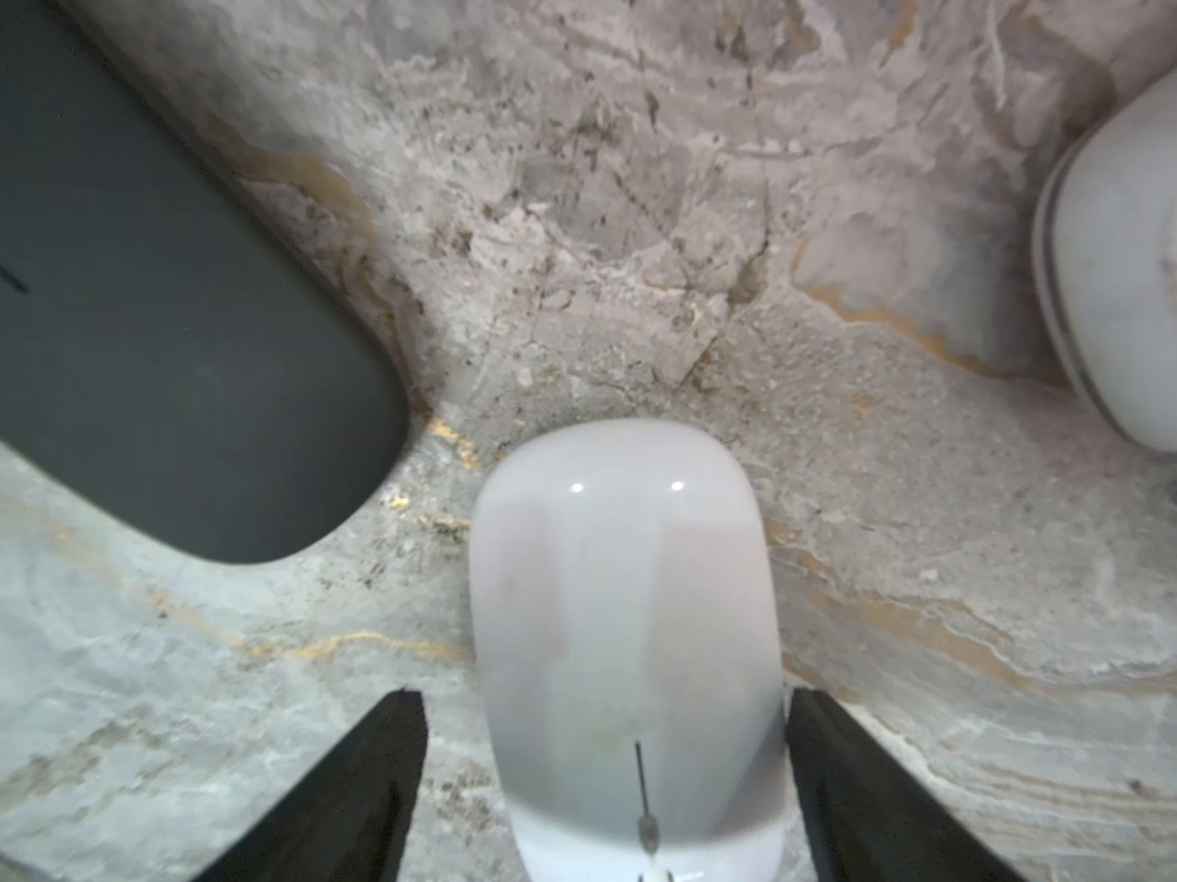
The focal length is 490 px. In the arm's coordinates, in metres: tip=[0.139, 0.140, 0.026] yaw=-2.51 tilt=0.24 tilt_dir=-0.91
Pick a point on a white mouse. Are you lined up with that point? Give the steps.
White mouse: pixel (621, 571)
Where the gripper would land: (616, 716)
Offset right in the image: about 0.000 m
Offset up in the image: about 0.027 m
Image right, in the arm's axes = (cos(yaw), sin(yaw)) = (cos(-2.51), sin(-2.51)) = (-0.807, -0.590)
Image up, in the arm's axes = (-sin(yaw), cos(yaw)) = (0.590, -0.807)
Move = offset right * image right + offset up * image up = 0.000 * (-0.807, -0.590) + 0.027 * (0.590, -0.807) = (0.016, -0.022) m
Goal = tip + move = (0.139, 0.140) + (0.016, -0.022) = (0.155, 0.118) m
Length of the move = sqrt(0.016^2 + (-0.022)^2) = 0.027 m
Lined up (within 0.02 m)? 0.027 >= 0.02, so no
